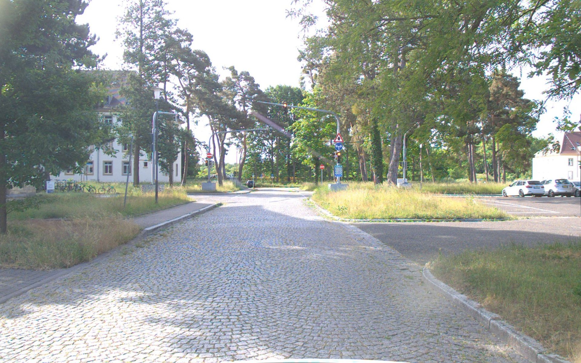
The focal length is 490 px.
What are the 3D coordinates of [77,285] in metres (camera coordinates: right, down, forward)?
(-3.36, 1.57, 7.53)

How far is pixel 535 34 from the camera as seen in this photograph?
4815 millimetres

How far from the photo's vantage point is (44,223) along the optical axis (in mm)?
13470

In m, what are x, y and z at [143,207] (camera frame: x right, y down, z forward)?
(-6.39, 1.15, 20.65)

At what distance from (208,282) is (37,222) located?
28.6 ft

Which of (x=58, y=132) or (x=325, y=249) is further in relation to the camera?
(x=58, y=132)

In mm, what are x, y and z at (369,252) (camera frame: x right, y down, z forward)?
(1641, 1564, 10838)

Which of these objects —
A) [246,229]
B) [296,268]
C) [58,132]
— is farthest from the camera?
[246,229]

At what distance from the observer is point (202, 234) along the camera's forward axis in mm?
13749

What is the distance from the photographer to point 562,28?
185 inches

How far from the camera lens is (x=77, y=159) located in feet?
38.2

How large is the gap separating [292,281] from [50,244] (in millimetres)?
5609

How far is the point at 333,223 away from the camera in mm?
17872

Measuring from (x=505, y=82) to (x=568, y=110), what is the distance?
186ft

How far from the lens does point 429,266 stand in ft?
27.7

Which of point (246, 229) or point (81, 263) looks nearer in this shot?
point (81, 263)

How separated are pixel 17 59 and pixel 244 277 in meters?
7.24

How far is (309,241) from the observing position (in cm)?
1202

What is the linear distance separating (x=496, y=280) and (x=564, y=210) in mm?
19294

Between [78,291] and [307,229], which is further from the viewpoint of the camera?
[307,229]

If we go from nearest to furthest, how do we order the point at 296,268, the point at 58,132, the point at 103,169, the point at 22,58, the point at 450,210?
the point at 296,268 → the point at 22,58 → the point at 58,132 → the point at 450,210 → the point at 103,169

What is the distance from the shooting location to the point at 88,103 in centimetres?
1304

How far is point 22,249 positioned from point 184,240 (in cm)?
375
